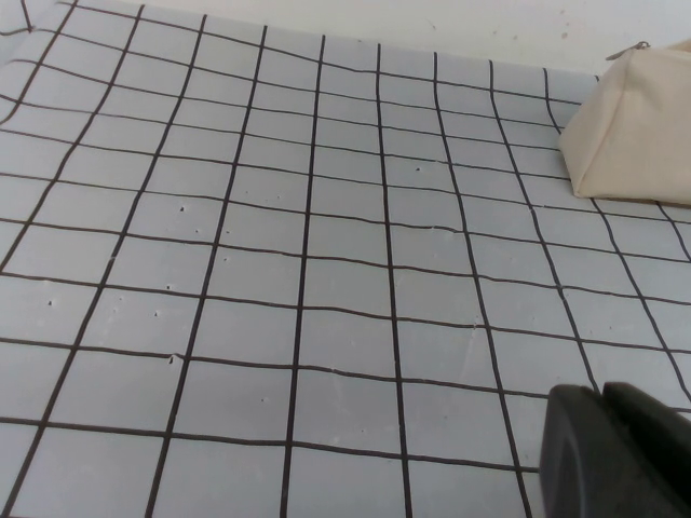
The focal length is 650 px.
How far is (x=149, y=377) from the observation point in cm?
35.5

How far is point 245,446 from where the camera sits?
0.333 m

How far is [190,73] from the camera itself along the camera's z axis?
612 millimetres

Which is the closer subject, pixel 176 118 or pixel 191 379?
pixel 191 379

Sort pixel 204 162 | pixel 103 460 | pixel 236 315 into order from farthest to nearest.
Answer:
pixel 204 162 → pixel 236 315 → pixel 103 460

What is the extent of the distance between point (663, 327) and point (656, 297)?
0.107 feet

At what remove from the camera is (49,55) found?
23.41 inches

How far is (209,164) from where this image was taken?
50.9 centimetres

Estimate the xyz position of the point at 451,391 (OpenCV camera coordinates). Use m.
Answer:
(0.065, 0.072, 0.382)

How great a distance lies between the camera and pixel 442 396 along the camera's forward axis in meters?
0.378

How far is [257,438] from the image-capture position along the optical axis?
33.7 cm

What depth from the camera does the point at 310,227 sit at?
1.551 ft

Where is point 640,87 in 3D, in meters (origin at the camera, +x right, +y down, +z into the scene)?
(0.231, -0.139, 0.508)

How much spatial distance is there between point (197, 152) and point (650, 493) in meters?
0.481

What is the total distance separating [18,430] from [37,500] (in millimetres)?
41

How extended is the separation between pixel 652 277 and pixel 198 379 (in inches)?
13.61

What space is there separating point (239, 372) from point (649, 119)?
0.383 meters

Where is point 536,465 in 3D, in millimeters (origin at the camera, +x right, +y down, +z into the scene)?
(104, 106, 352)

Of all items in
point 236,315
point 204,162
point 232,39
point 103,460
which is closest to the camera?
point 103,460

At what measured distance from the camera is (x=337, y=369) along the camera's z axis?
1.245ft

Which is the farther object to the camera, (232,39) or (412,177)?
(232,39)

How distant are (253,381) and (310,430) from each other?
0.141 ft

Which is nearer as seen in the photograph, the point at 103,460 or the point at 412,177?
the point at 103,460
